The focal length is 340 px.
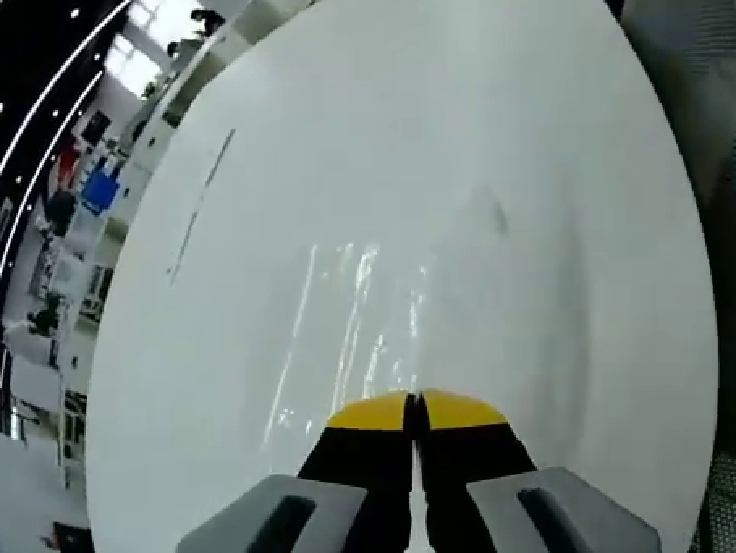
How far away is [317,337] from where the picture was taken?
24.4 centimetres

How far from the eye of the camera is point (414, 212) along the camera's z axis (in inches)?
9.04

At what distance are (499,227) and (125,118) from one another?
6587 millimetres

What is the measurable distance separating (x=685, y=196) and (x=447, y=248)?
147 mm

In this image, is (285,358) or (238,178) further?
(238,178)

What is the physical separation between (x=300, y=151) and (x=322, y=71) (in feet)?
0.52

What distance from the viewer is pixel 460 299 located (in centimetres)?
18.9

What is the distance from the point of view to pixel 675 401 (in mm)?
101

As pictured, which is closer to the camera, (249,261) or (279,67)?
(249,261)

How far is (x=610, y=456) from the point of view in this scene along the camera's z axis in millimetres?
112

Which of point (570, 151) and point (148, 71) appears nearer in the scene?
point (570, 151)

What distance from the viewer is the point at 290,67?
0.51 meters

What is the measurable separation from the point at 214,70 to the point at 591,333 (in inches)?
134.85

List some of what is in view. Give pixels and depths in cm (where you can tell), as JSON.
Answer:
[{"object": "white table", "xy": [528, 88], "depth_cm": 20.5}, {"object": "clear resealable bag", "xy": [364, 314]}]

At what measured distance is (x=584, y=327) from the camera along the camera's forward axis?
0.14 metres

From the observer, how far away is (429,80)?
27.3 centimetres

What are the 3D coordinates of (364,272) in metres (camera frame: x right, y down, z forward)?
(-0.002, -0.003, 0.239)

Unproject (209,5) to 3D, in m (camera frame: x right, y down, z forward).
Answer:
(-2.351, -3.557, 3.242)
